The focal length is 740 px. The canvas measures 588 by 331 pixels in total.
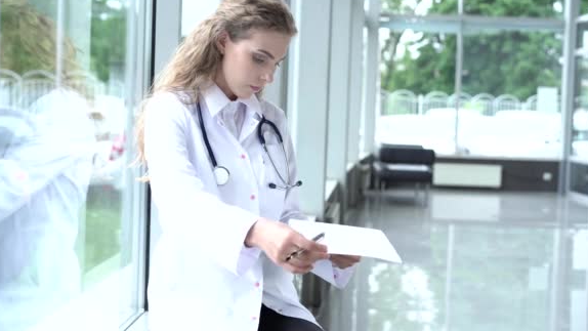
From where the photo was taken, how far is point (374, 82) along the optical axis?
13844 millimetres

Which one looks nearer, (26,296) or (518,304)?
(26,296)

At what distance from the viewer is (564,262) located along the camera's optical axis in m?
6.75

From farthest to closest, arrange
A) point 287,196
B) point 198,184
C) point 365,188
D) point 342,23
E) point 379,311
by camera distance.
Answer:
1. point 365,188
2. point 342,23
3. point 379,311
4. point 287,196
5. point 198,184

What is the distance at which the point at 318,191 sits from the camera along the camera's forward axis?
5296 mm

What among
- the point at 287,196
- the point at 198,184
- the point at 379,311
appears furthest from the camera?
the point at 379,311

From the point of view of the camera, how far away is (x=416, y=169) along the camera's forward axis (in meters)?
11.8

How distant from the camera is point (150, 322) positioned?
1.71m

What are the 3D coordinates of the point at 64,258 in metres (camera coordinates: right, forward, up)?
(-0.72, 2.33, -0.29)

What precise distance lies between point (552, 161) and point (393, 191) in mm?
3205

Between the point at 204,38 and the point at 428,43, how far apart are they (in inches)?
515

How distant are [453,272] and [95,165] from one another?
431cm

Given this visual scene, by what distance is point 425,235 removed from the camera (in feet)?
27.1

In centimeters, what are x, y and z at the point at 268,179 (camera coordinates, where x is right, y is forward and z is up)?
(-6, 175, -3)

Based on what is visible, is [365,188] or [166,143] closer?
[166,143]

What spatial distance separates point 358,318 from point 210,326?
3.23 m

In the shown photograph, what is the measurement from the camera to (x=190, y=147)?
165 cm

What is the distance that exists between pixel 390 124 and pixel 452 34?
7.00 feet

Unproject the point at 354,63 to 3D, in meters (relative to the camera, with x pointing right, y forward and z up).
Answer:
(0.99, 12.07, 1.66)

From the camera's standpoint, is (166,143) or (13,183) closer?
(166,143)

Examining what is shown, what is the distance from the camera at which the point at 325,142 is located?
18.3 feet

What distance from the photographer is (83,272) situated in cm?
254

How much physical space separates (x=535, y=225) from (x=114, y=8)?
7774mm
